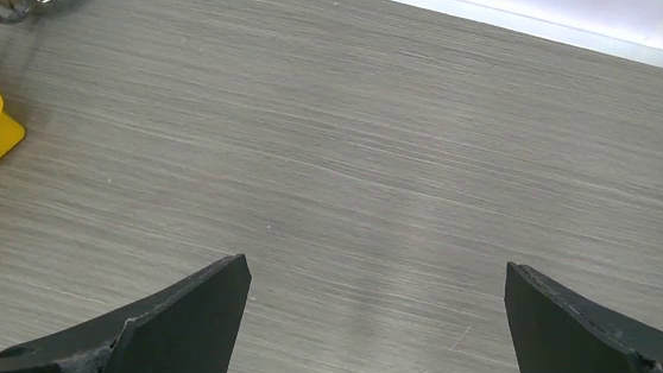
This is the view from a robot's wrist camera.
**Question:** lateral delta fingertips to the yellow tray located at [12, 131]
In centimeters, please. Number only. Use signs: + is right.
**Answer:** -33.1

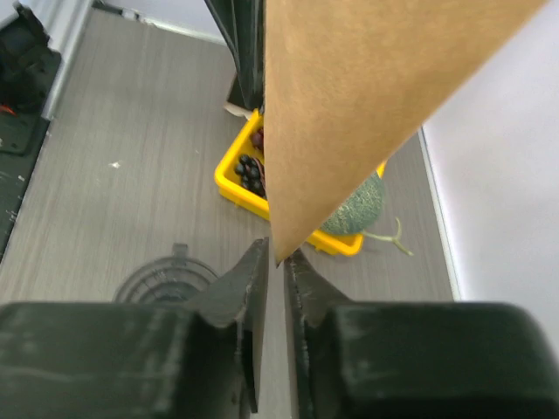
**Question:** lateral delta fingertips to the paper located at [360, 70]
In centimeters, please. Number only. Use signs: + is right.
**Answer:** 1.9

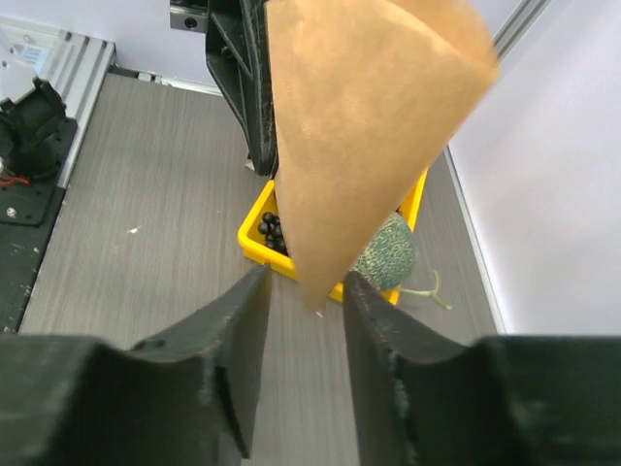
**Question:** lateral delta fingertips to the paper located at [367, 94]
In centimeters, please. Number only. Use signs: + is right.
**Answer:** 1.5

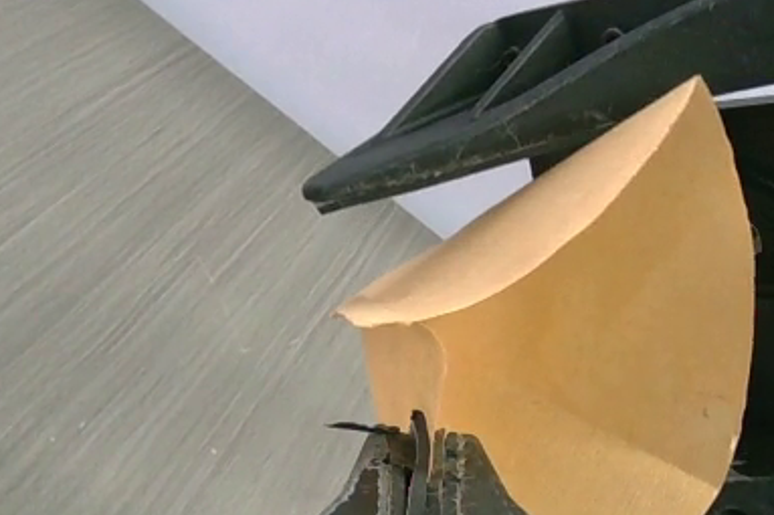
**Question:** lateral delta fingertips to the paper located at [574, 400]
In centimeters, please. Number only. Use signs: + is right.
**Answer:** 3.0

